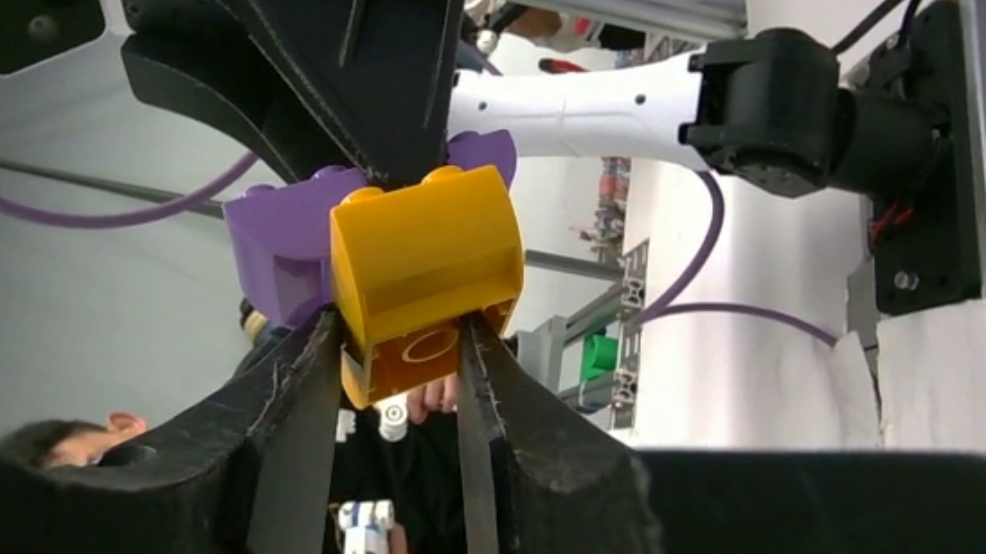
> Suppose a robot drags the purple lego near (x=286, y=247) a little to the left. Relative to the image, is that away from the centre or toward the centre?
away from the centre
> Where would you grab the purple lego near (x=286, y=247), its right or left side, to pull it out toward the nearest side edge of the image?
left
